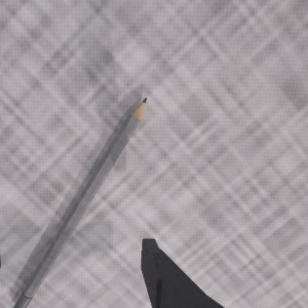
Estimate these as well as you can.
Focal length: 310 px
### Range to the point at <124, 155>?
0.168 m.

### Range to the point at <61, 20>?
0.153 m.

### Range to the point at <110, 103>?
0.163 m.

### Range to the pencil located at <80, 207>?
0.161 m.

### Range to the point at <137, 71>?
0.163 m.

